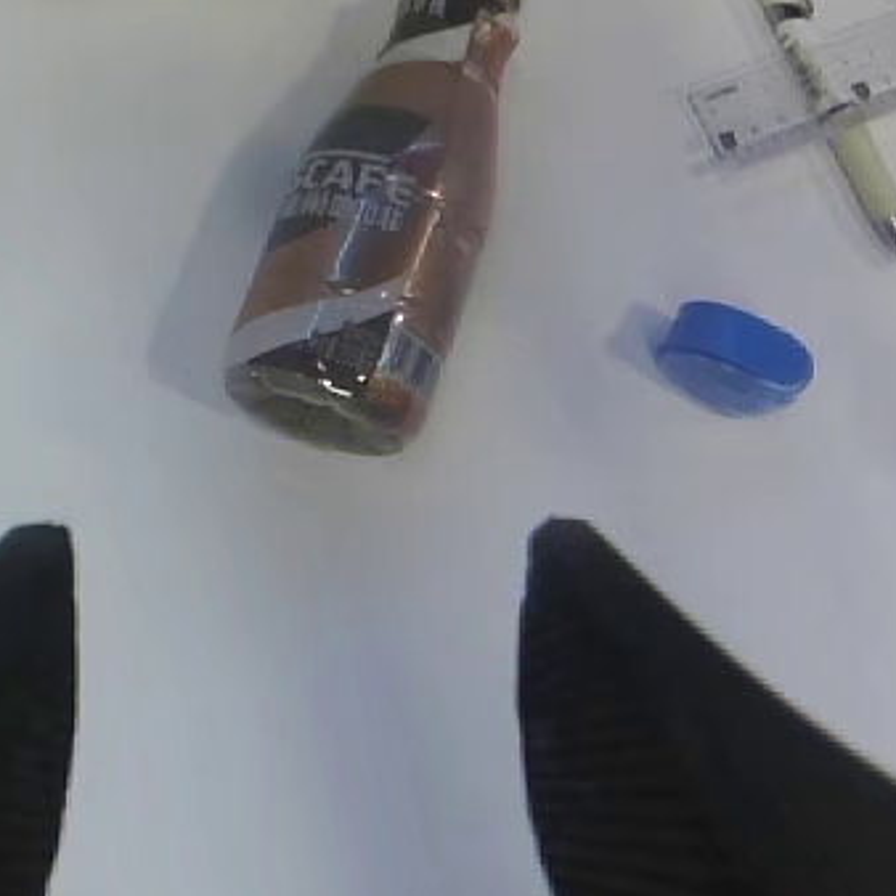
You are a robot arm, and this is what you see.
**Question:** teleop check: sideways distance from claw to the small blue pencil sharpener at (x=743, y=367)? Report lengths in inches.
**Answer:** 5.0 in right.

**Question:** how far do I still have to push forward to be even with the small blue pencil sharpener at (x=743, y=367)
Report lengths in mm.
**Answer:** 235 mm.

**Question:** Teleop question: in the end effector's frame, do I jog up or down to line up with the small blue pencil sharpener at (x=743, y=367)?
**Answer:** Down.

